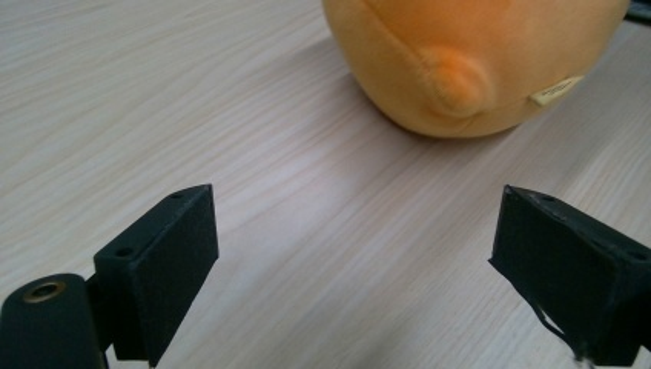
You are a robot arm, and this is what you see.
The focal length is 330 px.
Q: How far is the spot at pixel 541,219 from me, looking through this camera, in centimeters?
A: Somewhere near 7.3 centimeters.
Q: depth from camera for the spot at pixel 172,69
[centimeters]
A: I'd estimate 22.0 centimeters.
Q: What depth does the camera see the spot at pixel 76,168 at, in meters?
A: Close to 0.172 meters.
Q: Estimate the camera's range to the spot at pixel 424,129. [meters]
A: I'd say 0.169 meters.
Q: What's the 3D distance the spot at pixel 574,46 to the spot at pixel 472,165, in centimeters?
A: Roughly 6.8 centimeters.
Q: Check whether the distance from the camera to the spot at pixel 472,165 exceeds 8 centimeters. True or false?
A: true
